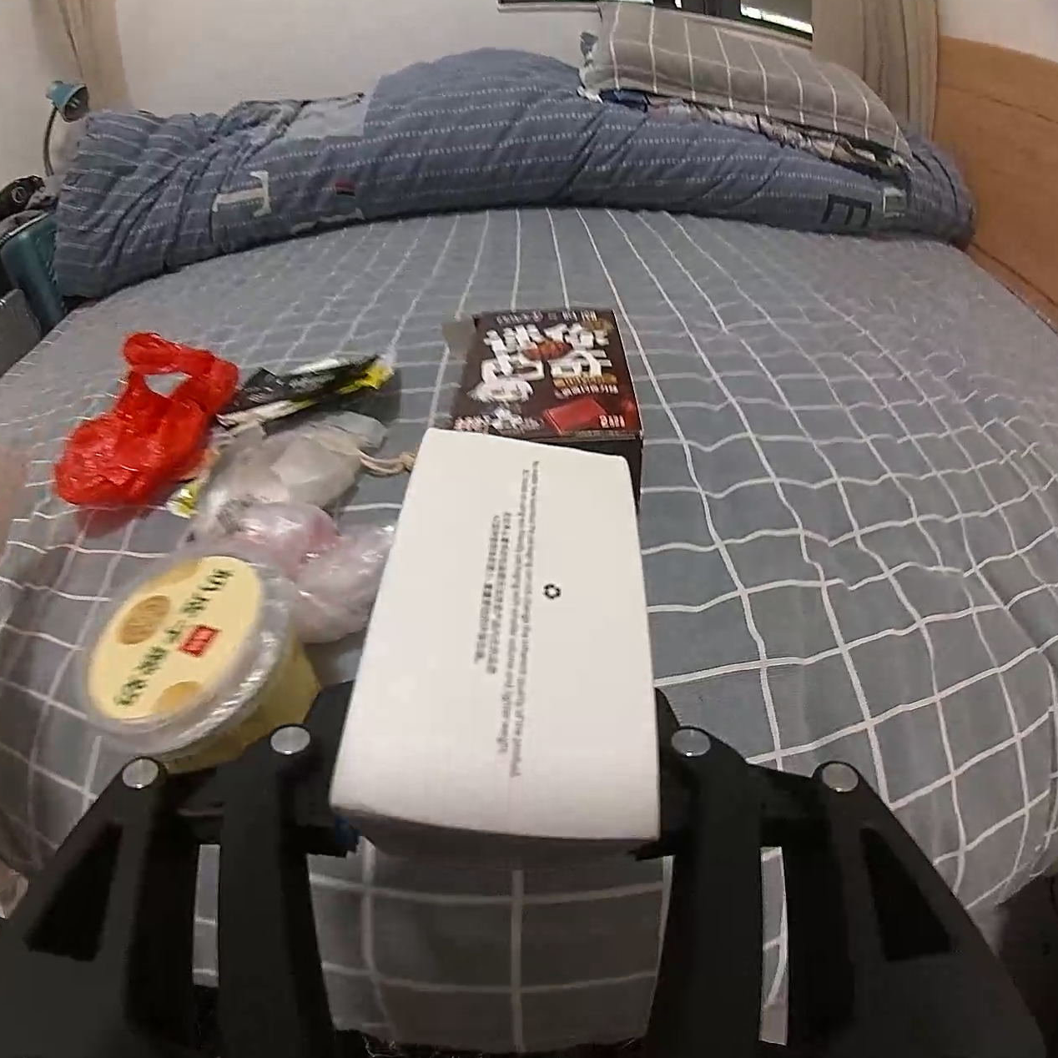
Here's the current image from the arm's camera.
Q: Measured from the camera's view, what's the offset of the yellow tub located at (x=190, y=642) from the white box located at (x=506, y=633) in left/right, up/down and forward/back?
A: left by 0.095 meters; down by 0.018 meters; forward by 0.051 meters
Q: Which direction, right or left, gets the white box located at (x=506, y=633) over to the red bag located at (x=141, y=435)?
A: left
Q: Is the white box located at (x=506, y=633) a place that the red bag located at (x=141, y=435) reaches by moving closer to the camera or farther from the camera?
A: closer
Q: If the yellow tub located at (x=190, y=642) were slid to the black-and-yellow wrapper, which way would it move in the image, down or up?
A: up
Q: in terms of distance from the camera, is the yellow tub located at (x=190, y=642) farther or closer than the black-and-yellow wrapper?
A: closer
